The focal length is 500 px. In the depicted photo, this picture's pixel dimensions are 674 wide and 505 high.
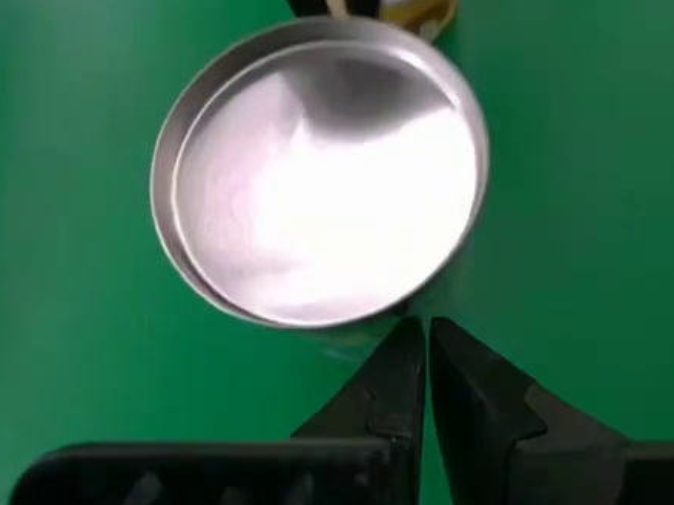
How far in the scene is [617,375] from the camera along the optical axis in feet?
0.532

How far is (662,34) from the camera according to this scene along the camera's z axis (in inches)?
7.53

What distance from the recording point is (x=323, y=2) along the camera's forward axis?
13.0 cm

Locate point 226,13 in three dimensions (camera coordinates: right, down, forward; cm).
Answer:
(-5.0, -11.0, 23.2)

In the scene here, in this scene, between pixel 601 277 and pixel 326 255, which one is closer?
pixel 326 255

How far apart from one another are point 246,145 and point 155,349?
0.117m

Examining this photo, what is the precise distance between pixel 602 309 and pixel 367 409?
0.451 ft

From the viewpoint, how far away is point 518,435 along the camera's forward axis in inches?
2.24

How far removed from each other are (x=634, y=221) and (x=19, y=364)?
0.790ft

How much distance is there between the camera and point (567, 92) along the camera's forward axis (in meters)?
0.192

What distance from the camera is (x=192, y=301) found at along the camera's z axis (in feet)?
0.648

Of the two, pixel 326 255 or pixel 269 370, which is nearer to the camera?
pixel 326 255

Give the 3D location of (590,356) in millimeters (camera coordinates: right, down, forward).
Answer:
(88, 36, 166)

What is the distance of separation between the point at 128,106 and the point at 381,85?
0.164 metres

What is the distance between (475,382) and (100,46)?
0.241 meters

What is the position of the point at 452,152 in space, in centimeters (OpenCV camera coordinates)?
(2.3, -1.9, 9.5)

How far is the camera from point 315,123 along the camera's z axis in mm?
104

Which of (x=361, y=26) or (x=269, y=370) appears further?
(x=269, y=370)

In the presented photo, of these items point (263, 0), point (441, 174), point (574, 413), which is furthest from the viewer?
point (263, 0)

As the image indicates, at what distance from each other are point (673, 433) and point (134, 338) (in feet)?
0.640

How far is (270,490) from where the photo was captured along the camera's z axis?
0.118 ft

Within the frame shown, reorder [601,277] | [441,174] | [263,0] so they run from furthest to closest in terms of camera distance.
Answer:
[263,0], [601,277], [441,174]

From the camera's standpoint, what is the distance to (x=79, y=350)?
200mm
